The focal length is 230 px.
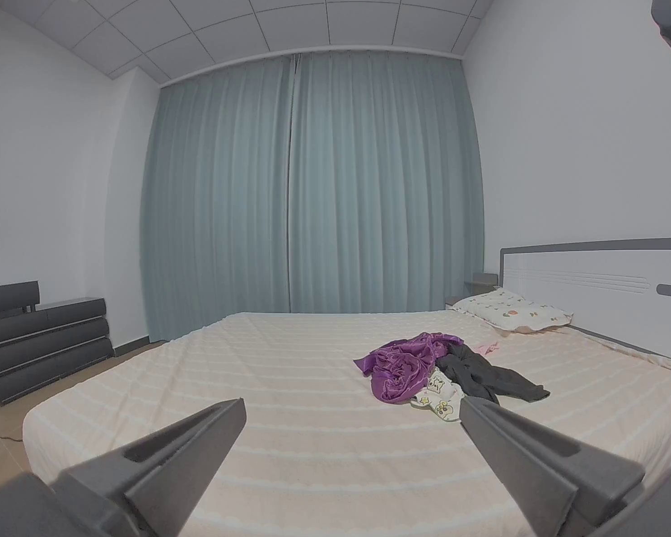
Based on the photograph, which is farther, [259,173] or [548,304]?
[259,173]

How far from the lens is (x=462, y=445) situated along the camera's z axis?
1.087 ft

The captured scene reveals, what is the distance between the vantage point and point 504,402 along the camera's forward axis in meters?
0.436

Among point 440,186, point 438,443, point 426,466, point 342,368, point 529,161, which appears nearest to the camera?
point 426,466

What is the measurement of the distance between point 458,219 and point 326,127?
1.408 meters

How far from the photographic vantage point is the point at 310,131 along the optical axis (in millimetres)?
1927

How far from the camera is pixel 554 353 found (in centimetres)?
63.3

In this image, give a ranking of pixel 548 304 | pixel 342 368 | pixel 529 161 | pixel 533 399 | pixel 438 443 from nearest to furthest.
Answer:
pixel 438 443, pixel 533 399, pixel 342 368, pixel 548 304, pixel 529 161

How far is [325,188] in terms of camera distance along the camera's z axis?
1.929m

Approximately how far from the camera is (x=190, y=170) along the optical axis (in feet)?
6.604

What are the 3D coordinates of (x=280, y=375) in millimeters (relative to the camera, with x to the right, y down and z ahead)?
(-175, 331, 679)

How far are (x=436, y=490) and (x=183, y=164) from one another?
2.792m

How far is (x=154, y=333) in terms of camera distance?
209.4 cm

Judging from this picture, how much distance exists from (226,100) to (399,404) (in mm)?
2798

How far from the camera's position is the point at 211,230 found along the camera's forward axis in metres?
2.015

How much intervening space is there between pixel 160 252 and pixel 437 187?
8.816ft

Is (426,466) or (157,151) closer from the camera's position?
(426,466)

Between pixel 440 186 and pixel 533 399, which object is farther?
pixel 440 186

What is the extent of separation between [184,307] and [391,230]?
2.066 metres

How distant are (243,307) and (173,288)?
2.650 ft

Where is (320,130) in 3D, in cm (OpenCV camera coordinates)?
(-14.0, -121.6, 192.2)

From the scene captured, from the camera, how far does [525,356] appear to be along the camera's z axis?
667 mm

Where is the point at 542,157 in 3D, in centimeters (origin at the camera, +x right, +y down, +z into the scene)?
(125.7, -71.6, 105.9)
